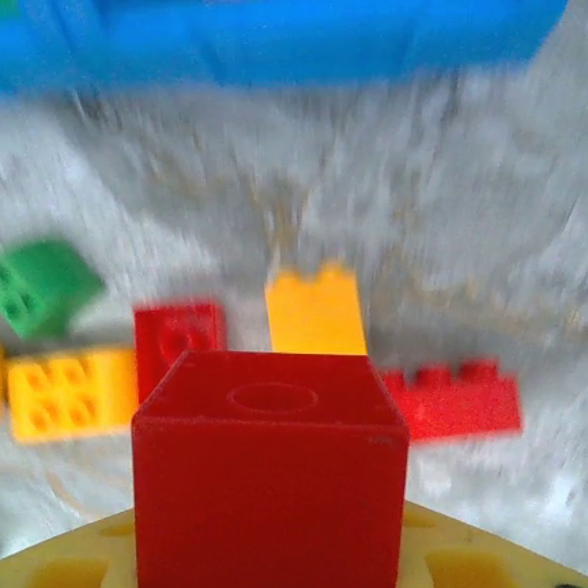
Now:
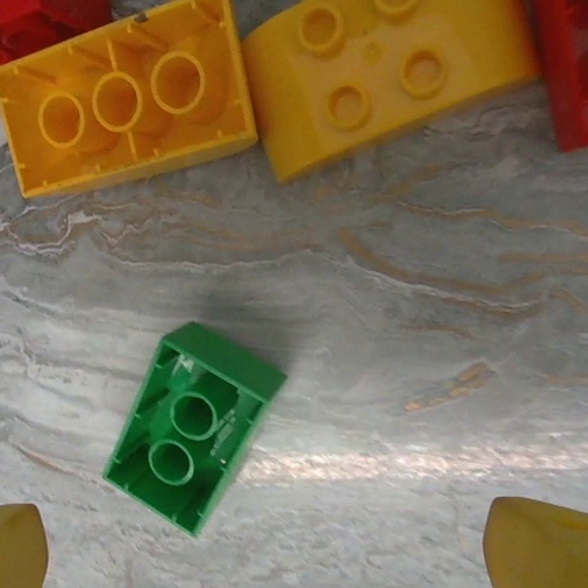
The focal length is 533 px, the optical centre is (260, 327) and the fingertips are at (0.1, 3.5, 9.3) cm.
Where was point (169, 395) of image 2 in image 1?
out of view
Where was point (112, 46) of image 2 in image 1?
out of view
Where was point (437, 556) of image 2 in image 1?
out of view
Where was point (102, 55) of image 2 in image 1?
out of view
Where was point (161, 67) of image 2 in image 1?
out of view
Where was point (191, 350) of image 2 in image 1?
out of view
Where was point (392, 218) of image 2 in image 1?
[77, 473]
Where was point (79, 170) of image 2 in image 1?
out of view
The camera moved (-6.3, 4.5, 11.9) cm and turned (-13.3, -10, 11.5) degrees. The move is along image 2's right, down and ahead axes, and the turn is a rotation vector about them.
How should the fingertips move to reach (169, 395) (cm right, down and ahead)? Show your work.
Match in image 1: out of view, so can't triangulate
Estimated depth ~ 15.5 cm
Right of the camera = (x - centre x) * depth / focal length = (169 - 260) * 15.5 / 533 = -2.6 cm
Down from the camera = (y - centre y) * depth / focal length = (395 - 327) * 15.5 / 533 = 2.0 cm
From the fingertips = (right, down, depth) - fingertips = (-2.6, 2.0, 15.5) - (0.1, 3.5, 9.3) = (-2.7, -1.5, 6.2) cm
Would closing now pinch that exact spot? no
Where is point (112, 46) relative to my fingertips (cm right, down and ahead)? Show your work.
Match in image 1: out of view, so can't triangulate
Estimated depth ~ 12.2 cm
Right of the camera = (x - centre x) * depth / focal length = (112 - 260) * 12.2 / 533 = -3.4 cm
Down from the camera = (y - centre y) * depth / focal length = (46 - 327) * 12.2 / 533 = -6.4 cm
From the fingertips = (right, down, depth) - fingertips = (-3.4, -6.4, 12.2) - (0.1, 3.5, 9.3) = (-3.5, -9.9, 2.9) cm
Would closing now pinch that exact spot? no
